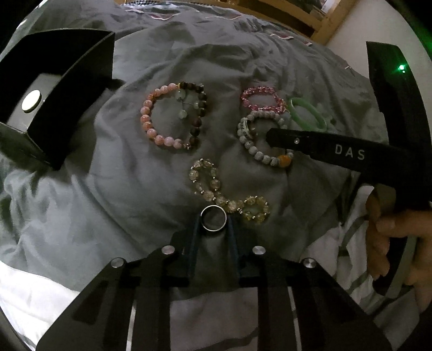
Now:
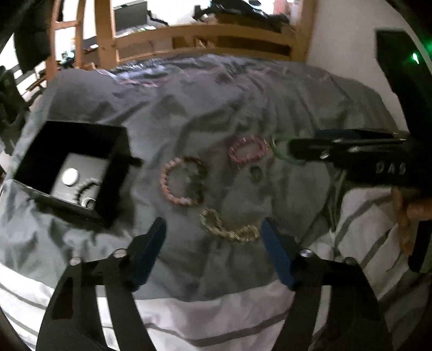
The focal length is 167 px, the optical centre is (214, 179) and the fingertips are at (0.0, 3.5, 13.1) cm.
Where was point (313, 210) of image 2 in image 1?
[329, 195]
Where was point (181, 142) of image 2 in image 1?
[182, 67]
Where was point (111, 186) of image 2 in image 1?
[67, 108]
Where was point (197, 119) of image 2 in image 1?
[209, 47]
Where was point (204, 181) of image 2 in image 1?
[205, 119]
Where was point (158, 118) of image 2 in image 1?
[157, 42]
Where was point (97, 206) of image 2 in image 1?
[32, 130]
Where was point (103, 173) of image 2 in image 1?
[55, 85]
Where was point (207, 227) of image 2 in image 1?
[197, 188]
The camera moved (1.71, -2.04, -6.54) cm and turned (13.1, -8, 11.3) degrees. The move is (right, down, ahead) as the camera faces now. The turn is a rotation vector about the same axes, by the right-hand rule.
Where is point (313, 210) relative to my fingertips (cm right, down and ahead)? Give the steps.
Same point in image 1: (329, 195)
Lens distortion: too large to triangulate
Estimated depth ≈ 19.6 cm
Right of the camera ≈ 13.4 cm
Down from the camera ≈ 4.2 cm
Offset = (right, down, depth) - fingertips = (13.4, 4.2, 19.6) - (0.0, 3.5, 13.1) = (13.4, 0.7, 6.5) cm
Would closing now pinch that exact spot? no
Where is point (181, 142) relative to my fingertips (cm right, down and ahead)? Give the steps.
Same point in image 1: (182, 67)
Lens distortion: too large to triangulate
Estimated depth ≈ 23.1 cm
Right of the camera ≈ -4.8 cm
Down from the camera ≈ -5.3 cm
Offset = (right, down, depth) - fingertips = (-4.8, -5.3, 23.1) - (0.0, 3.5, 13.1) = (-4.8, -8.8, 10.0) cm
Would closing now pinch that exact spot? no
